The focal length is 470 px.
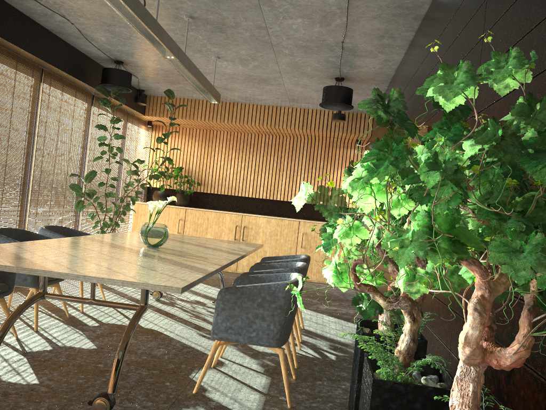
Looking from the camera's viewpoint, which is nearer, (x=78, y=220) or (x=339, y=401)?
(x=339, y=401)

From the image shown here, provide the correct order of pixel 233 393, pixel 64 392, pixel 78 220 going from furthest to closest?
1. pixel 78 220
2. pixel 233 393
3. pixel 64 392

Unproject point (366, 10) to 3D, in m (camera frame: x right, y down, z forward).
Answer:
(0.92, -1.92, 4.68)

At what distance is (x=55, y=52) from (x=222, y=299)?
4.83 m

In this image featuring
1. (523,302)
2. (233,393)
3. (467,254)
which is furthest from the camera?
(233,393)

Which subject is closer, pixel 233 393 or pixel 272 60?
pixel 233 393

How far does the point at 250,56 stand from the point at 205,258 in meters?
3.33

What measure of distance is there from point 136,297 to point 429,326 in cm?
465

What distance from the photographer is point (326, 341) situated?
17.8 ft

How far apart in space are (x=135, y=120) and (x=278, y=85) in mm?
3655

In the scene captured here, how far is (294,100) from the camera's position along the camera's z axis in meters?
8.86

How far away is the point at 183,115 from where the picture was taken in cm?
968

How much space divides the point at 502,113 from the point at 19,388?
3.54 m

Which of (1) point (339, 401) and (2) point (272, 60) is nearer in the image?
(1) point (339, 401)

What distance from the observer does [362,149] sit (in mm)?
10449

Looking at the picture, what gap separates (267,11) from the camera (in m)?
4.94

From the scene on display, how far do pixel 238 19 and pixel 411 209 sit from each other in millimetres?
4383

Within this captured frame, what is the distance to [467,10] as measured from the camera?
304 cm

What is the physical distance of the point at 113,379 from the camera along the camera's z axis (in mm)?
3101

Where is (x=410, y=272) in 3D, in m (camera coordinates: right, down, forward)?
(0.41, 0.20, 1.42)

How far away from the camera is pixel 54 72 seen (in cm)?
682

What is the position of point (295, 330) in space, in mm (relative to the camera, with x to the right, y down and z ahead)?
(231, 1306, 4938)

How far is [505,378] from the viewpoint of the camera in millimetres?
1867
